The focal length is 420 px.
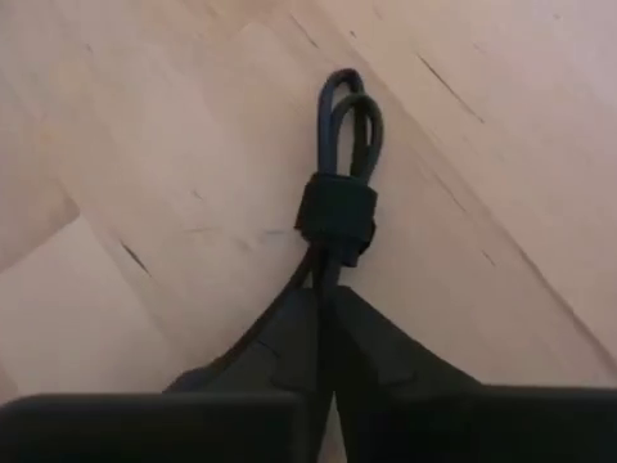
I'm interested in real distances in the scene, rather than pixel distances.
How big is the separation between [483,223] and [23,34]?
0.408ft

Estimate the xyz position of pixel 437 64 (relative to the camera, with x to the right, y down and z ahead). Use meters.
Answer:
(0.032, -0.042, 0.107)

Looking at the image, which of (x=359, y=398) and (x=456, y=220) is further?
(x=456, y=220)

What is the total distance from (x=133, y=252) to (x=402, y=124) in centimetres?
7.3

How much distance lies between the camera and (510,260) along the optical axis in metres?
0.10

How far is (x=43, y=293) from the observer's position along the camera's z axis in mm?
94

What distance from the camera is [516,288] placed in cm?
10.2

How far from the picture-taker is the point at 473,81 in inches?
4.22

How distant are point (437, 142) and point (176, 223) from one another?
0.07 metres

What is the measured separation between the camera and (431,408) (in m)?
0.05

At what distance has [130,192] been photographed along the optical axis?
0.10m

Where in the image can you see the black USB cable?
(338, 174)

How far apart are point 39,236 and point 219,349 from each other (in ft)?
0.17

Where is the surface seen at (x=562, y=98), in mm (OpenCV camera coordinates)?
(64, -33, 108)

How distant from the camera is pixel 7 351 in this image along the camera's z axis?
0.300 feet

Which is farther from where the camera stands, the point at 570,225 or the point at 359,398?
the point at 570,225

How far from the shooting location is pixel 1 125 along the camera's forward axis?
0.320ft
